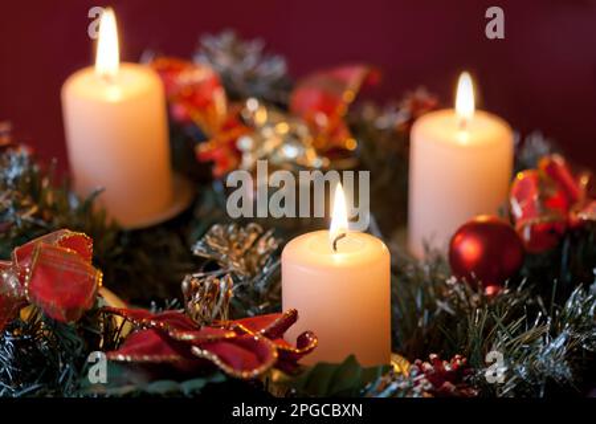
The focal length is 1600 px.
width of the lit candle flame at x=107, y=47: 1 cm
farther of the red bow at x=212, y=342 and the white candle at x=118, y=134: the white candle
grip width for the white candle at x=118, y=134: 5 cm
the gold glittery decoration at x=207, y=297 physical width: 2 cm
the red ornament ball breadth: 3 cm
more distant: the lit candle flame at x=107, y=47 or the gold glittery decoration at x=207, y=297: the lit candle flame
